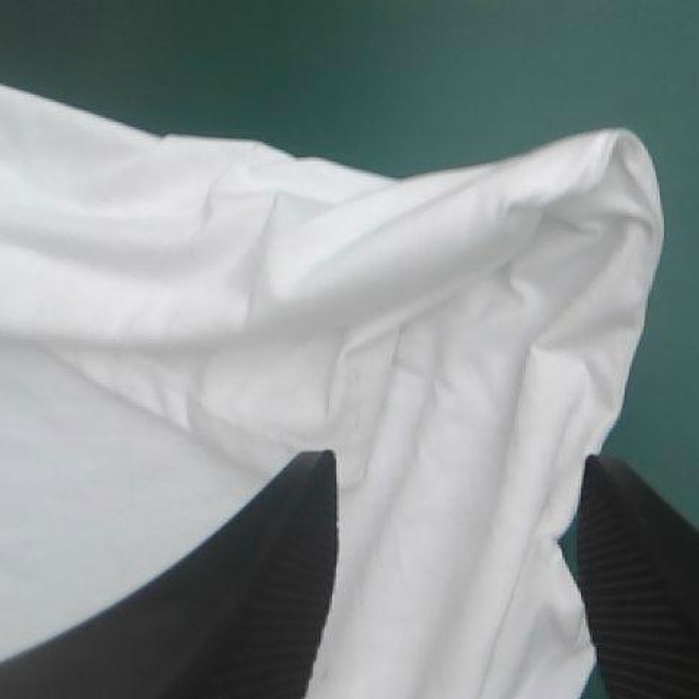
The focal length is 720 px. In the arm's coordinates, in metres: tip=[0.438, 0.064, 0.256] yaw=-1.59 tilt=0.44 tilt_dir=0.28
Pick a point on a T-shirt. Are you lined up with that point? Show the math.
T-shirt: at (277, 290)
Where the gripper would land: (507, 421)
Gap right in the picture ~ -0.082 m
Gap up in the picture ~ 0.047 m
Picture right, in the arm's axes = (cos(yaw), sin(yaw)) = (cos(-1.59), sin(-1.59)) = (-0.019, -1.000)
Picture up, in the arm's axes = (-sin(yaw), cos(yaw)) = (1.000, -0.019)
Move = gap right * picture right + gap up * picture up = -0.082 * (-0.019, -1.000) + 0.047 * (1.000, -0.019) = (0.049, 0.081) m
New position = tip + move = (0.438, 0.064) + (0.049, 0.081) = (0.487, 0.145) m
Length of the move = sqrt(0.049**2 + 0.081**2) = 0.095 m
Lined up (within 0.02 m)? 0.095 >= 0.02, so no
